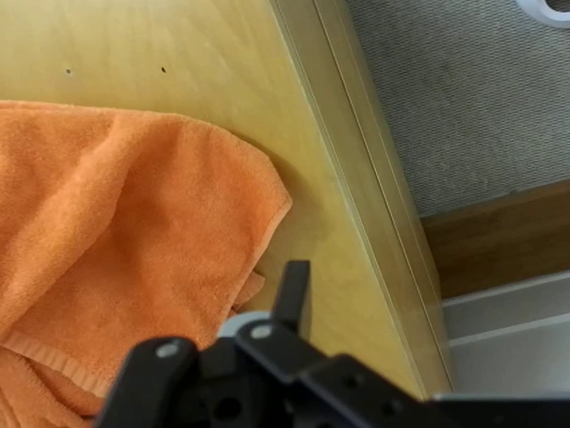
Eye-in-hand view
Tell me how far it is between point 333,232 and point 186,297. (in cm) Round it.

14

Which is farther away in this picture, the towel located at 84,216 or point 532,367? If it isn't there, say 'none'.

point 532,367

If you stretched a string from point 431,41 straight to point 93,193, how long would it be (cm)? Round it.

88

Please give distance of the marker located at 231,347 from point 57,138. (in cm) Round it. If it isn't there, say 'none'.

none

